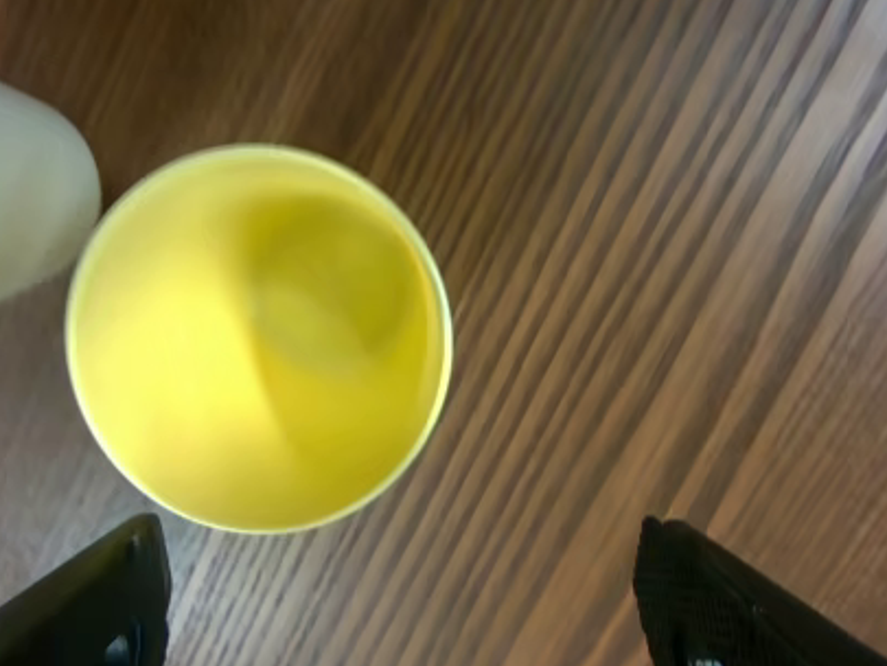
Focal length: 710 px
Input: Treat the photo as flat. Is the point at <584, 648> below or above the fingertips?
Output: In the photo, the point at <584, 648> is below the fingertips.
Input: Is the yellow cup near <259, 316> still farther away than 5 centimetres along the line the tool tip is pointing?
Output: Yes.
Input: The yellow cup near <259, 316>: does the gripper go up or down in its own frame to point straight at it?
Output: The gripper should go down.
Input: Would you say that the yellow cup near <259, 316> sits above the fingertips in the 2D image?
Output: Yes.
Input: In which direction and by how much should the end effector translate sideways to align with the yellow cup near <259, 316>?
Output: Something like 4.8 centimetres to the left.
